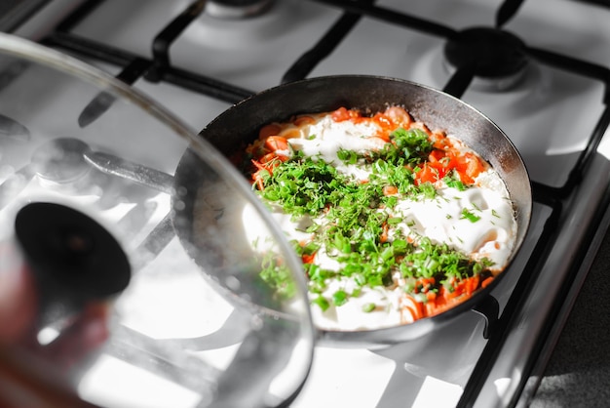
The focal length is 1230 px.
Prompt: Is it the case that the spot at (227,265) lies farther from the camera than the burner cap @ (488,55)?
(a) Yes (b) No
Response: b

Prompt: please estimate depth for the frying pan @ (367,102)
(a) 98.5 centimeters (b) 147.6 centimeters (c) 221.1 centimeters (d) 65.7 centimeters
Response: a

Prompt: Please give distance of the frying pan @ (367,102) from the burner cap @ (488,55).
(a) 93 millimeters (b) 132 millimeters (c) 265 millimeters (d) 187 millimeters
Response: b

